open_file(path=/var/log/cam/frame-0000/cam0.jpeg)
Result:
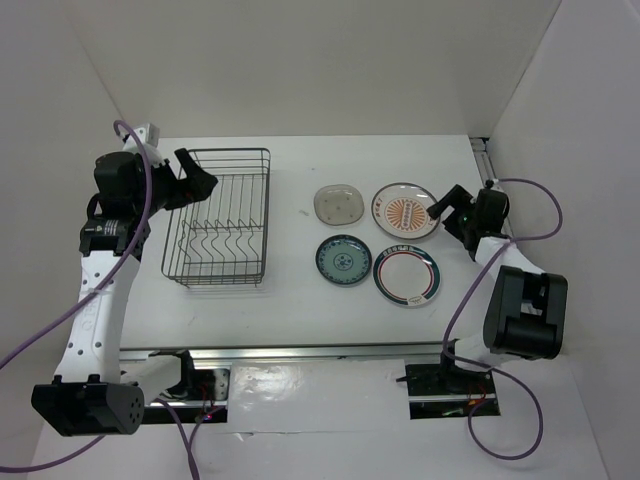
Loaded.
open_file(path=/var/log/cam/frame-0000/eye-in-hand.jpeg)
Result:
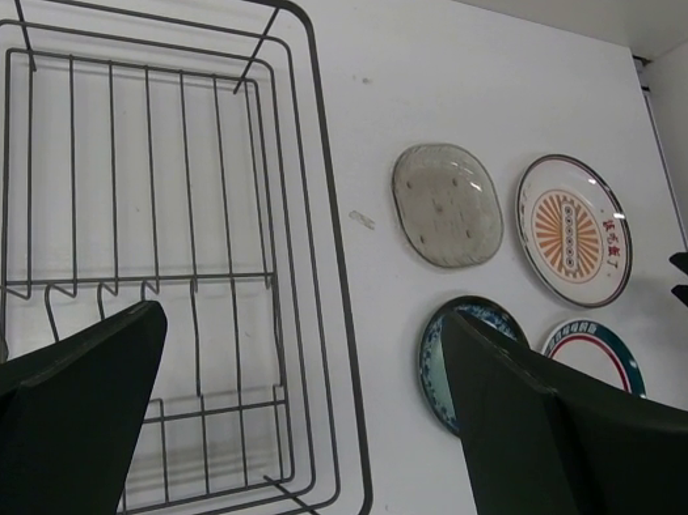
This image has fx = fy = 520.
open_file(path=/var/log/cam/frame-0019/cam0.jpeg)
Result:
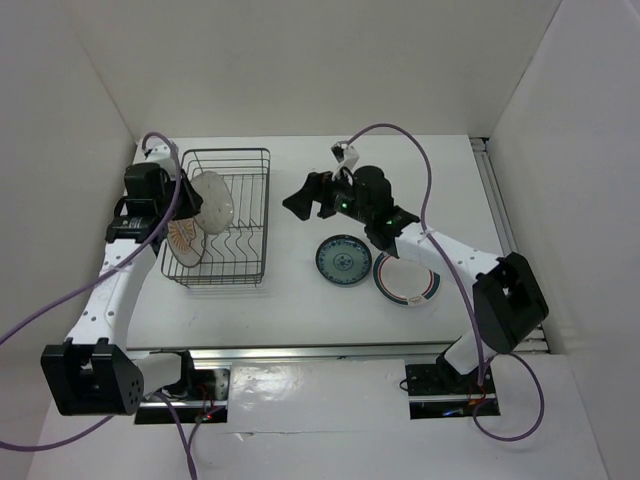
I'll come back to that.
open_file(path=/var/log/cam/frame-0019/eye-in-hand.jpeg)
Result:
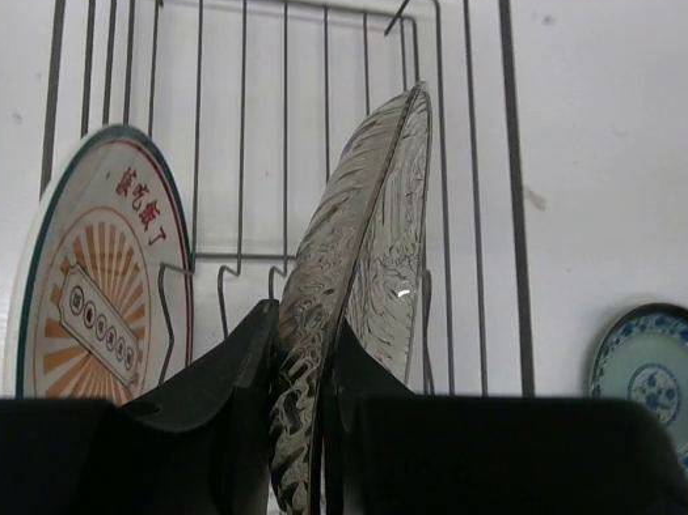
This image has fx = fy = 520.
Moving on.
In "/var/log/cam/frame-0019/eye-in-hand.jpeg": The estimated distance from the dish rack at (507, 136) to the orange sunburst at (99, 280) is 13.5 in.
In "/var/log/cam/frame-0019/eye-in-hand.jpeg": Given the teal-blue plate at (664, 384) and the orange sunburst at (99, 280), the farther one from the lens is the teal-blue plate.
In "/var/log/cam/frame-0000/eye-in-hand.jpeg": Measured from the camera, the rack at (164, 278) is 16.6 in away.
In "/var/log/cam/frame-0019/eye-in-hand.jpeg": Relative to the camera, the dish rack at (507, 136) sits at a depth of 17.2 in.
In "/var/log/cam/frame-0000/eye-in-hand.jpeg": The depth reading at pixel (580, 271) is 26.1 in.
